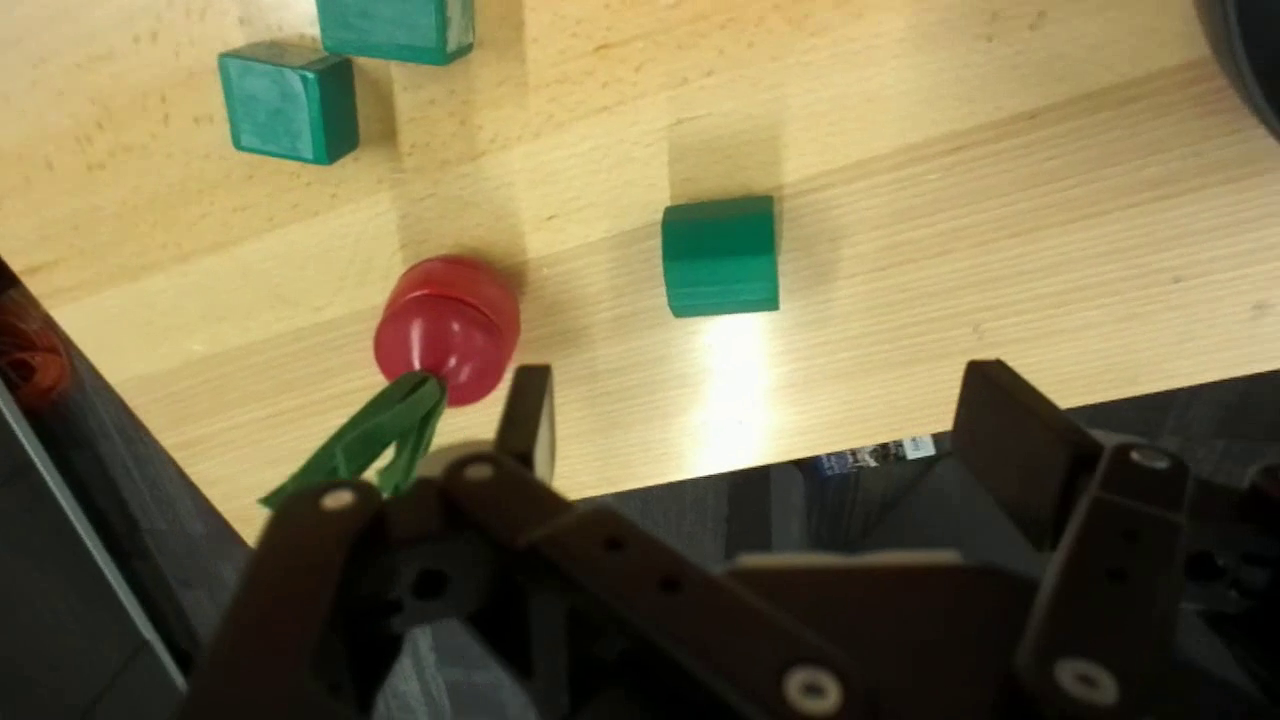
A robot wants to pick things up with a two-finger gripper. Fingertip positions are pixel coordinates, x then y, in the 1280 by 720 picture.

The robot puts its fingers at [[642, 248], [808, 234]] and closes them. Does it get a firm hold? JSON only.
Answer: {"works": true}

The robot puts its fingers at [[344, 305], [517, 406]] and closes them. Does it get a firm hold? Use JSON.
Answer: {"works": false, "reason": "misses"}

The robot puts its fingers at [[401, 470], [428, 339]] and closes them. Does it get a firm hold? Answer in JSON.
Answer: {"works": true}

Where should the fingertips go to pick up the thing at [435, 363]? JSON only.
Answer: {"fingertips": [[307, 364], [468, 460]]}

